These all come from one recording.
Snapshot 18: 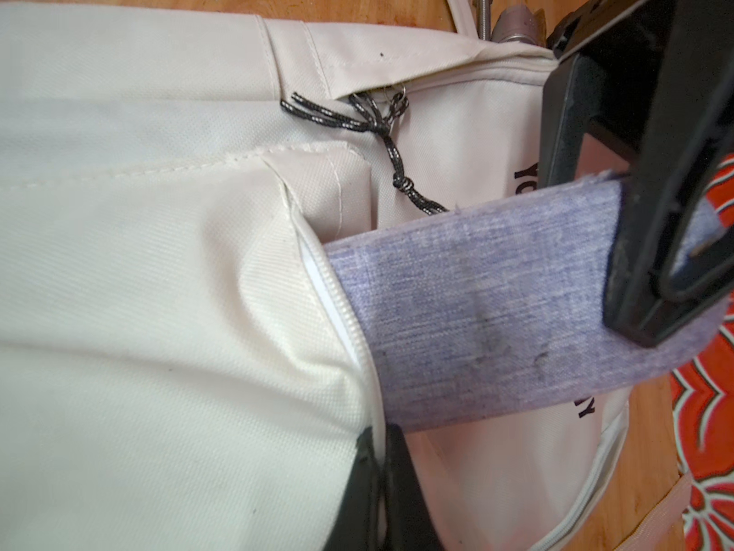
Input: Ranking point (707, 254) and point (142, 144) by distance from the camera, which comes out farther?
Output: Point (142, 144)
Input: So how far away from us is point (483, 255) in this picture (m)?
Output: 0.103 m
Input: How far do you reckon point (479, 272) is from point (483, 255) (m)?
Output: 0.006 m
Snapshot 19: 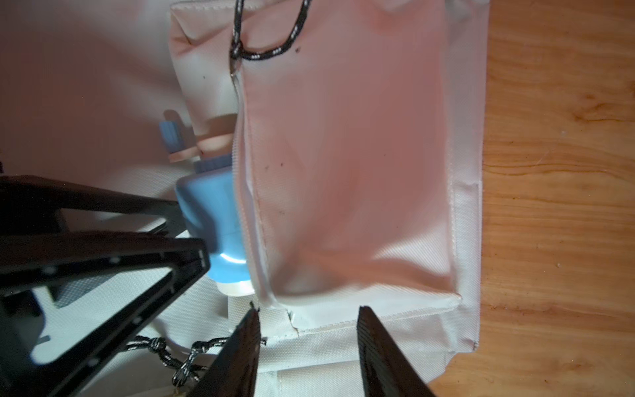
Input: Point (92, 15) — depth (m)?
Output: 0.153 m
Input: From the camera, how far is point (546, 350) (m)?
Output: 0.221 m
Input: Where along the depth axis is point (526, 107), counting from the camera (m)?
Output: 0.177 m
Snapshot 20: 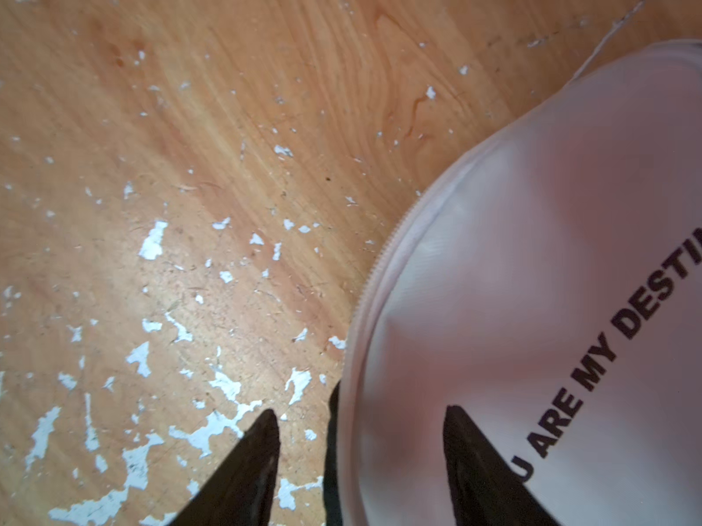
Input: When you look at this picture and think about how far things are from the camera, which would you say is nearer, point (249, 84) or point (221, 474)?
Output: Point (221, 474)
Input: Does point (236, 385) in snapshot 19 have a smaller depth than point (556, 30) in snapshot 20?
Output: Yes
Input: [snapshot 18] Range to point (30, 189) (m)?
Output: 0.109 m
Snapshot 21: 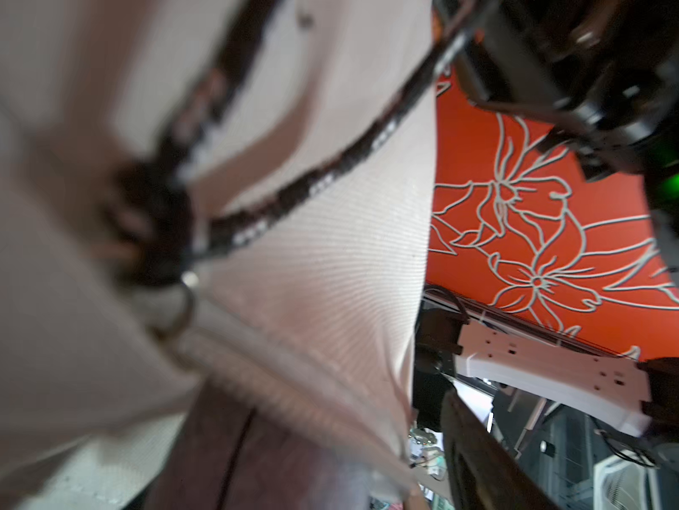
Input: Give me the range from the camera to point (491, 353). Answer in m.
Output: 0.425 m
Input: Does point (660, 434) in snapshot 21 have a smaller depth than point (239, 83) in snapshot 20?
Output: No
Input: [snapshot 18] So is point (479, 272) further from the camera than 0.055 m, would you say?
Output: Yes
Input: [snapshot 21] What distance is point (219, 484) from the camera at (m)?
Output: 0.065 m
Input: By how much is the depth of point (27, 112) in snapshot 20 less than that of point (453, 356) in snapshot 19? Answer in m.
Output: 0.084 m
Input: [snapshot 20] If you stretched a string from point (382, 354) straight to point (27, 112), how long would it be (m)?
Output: 0.185 m
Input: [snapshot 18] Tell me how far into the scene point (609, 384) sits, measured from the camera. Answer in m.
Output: 0.112 m
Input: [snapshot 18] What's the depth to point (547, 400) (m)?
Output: 0.112 m
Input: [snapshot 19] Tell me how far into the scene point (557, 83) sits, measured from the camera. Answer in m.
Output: 0.174 m
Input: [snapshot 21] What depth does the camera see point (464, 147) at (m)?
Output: 0.556 m
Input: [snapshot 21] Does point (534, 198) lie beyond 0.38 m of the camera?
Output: Yes
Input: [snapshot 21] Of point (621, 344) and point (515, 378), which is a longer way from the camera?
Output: Point (621, 344)
